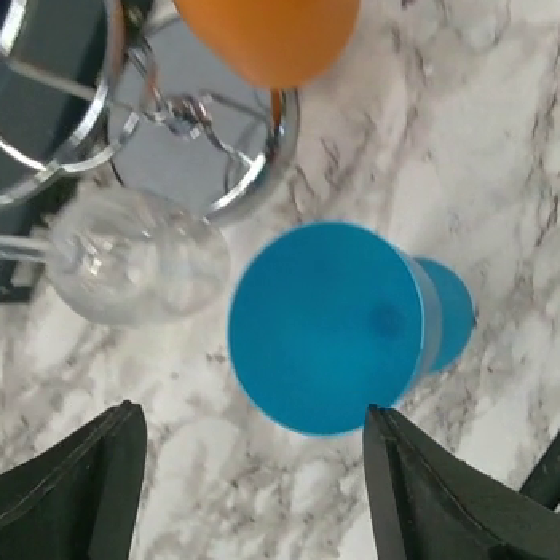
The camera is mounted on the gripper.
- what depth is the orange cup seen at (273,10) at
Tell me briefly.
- Approximately 27.4 cm.
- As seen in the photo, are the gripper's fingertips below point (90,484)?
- No.
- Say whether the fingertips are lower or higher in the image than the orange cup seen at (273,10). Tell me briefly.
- The fingertips are lower in the image.
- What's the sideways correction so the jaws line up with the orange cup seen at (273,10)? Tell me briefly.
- Best guess: 0.4 cm to the right.
